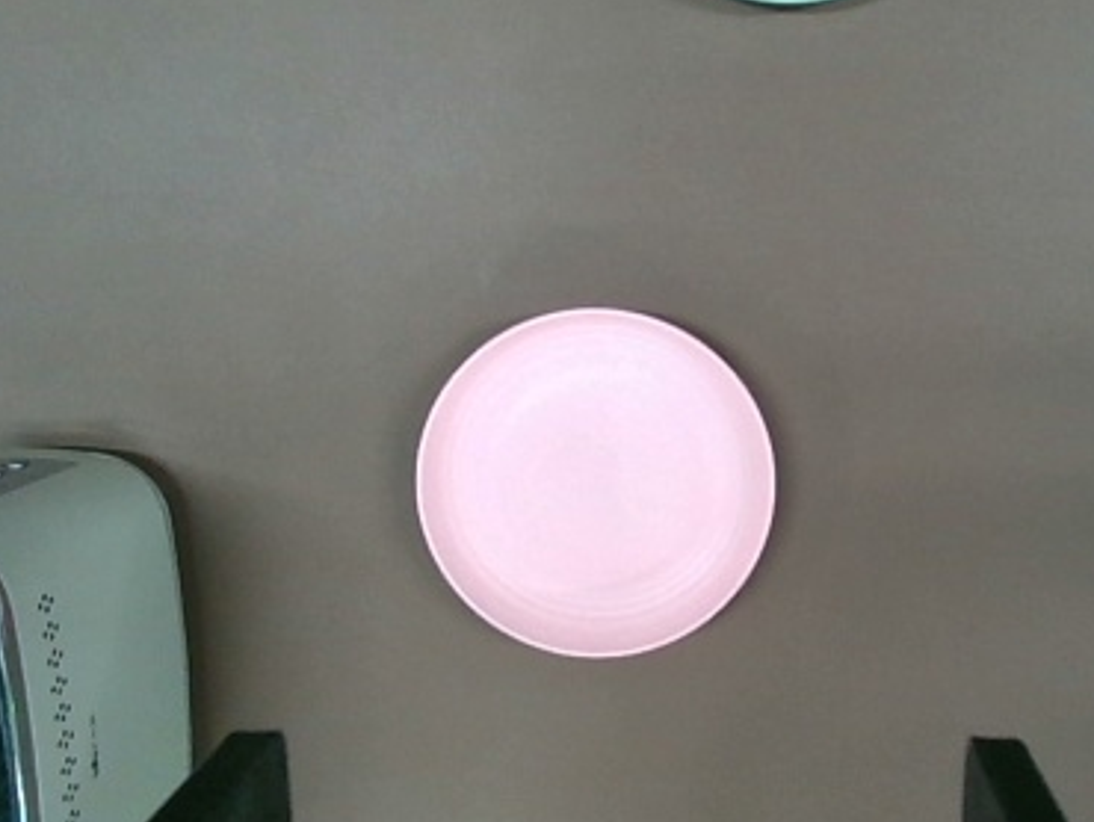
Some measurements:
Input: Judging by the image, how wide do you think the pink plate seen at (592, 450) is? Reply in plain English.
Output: The pink plate seen at (592, 450) is roughly 19.8 centimeters across.
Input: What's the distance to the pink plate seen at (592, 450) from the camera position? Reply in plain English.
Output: The pink plate seen at (592, 450) is at a depth of 65.4 centimeters.
